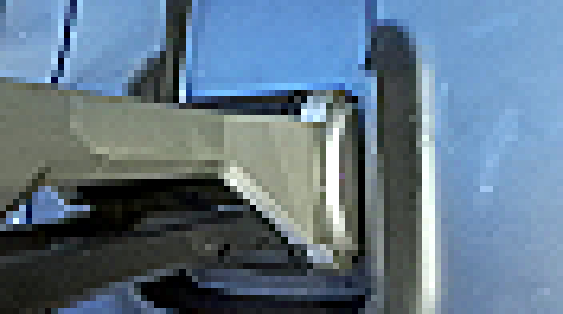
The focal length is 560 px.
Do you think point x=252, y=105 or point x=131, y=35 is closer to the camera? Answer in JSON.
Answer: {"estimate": "point x=252, y=105"}
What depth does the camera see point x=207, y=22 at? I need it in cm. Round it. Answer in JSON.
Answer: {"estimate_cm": 53}
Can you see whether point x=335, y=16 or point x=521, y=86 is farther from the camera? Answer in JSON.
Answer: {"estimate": "point x=335, y=16"}
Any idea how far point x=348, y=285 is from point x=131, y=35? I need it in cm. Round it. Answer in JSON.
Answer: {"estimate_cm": 30}
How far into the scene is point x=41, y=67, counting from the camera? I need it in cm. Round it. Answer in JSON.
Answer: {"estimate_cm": 56}
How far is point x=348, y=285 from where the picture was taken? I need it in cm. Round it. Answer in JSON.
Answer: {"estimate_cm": 45}
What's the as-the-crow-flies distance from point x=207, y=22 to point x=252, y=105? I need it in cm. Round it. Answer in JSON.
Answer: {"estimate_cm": 17}
